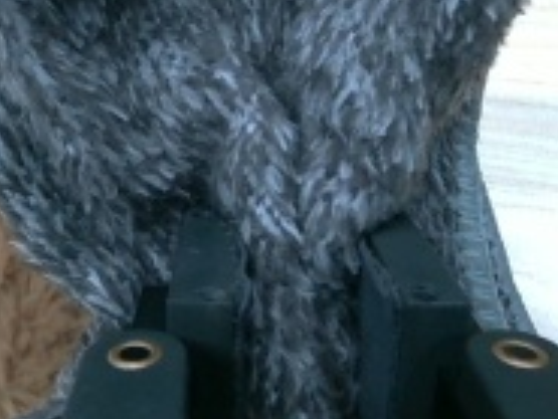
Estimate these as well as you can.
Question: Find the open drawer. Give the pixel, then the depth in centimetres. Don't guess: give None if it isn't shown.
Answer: None

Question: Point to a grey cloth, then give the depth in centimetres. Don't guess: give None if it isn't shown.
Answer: x=245, y=40, 9.8cm

